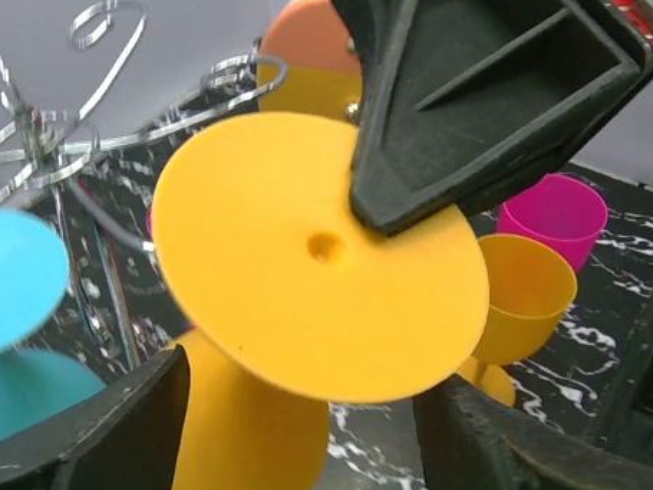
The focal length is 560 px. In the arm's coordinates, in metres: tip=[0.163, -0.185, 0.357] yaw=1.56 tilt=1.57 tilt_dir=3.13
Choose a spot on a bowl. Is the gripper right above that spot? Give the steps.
Bowl: pixel (234, 460)
Going straight down, the gripper lands at: (297, 362)
Offset right in the picture ≈ -0.018 m
Offset up in the picture ≈ -0.013 m
Picture right, in the arm's axes = (cos(yaw), sin(yaw)) = (cos(1.56), sin(1.56)) = (0.011, 1.000)
Picture up, in the arm's axes = (-sin(yaw), cos(yaw)) = (-1.000, 0.011)
Move = offset right × picture right + offset up × picture up = -0.018 × (0.011, 1.000) + (-0.013) × (-1.000, 0.011) = (0.013, -0.018) m
Target = tip + move = (0.163, -0.185) + (0.013, -0.018) = (0.176, -0.203) m
Distance to move = √(0.013² + (-0.018)²) = 0.022 m
Lined up (within 0.02 m)? 0.022 ≥ 0.02, so no
